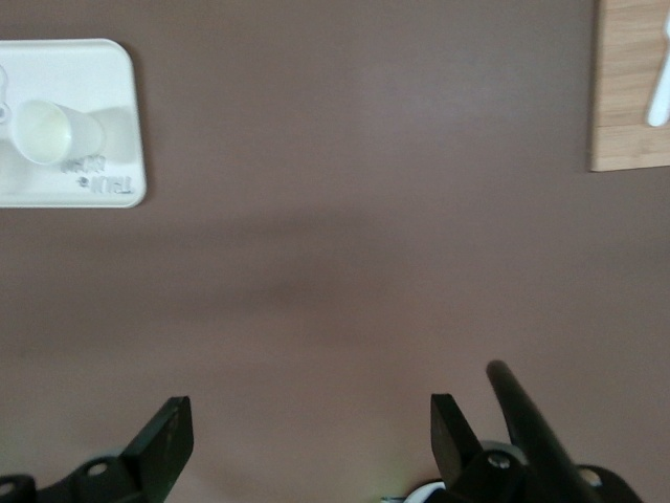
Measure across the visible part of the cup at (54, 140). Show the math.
True size ≈ 7.9 cm
Edge pixels: (47, 163), (66, 107)
Size in the image = √((66 − 47)² + (163 − 107)²) = 59 px
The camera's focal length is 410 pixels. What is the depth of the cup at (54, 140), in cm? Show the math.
Depth = focal length × true size ÷ size in the image = 410 × 7.9 ÷ 59 = 54.9 cm
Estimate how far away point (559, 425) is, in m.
0.616
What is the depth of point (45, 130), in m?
0.550
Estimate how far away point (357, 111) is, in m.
0.532
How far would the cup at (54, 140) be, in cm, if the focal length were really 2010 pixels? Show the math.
Depth = focal length × true size ÷ size in the image = 2010 × 7.9 ÷ 59 = 269.1 cm
